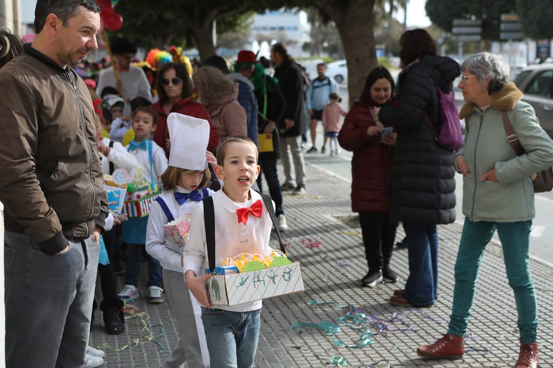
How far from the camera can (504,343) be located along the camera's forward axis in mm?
4707

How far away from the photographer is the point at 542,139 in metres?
4.11

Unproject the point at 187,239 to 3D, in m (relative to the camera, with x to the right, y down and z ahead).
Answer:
(-0.43, 0.27, 3.27)

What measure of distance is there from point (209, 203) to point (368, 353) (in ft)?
6.79

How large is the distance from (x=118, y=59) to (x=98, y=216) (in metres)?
6.22

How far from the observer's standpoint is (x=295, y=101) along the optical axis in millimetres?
9383

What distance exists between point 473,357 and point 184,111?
2.93 m

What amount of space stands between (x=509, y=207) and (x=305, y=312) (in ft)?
6.29

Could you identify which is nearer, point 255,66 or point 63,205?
point 63,205

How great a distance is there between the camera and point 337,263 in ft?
22.3

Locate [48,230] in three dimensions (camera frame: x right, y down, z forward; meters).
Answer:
(-0.92, 0.19, 2.71)

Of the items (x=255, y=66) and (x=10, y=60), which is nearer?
(x=10, y=60)

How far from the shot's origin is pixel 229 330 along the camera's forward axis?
3084 millimetres

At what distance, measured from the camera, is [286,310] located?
545 centimetres

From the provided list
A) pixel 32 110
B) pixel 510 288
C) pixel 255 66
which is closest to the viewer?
pixel 32 110

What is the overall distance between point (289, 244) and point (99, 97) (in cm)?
321

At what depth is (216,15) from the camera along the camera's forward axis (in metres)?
20.5

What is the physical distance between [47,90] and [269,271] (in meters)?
1.17

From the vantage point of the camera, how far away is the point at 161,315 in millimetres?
5320

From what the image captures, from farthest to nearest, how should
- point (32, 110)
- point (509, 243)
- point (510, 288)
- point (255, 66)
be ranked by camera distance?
point (255, 66) → point (510, 288) → point (509, 243) → point (32, 110)

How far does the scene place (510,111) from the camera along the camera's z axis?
421cm

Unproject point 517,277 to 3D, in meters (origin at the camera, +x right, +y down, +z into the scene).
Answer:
(1.51, 0.59, 4.23)
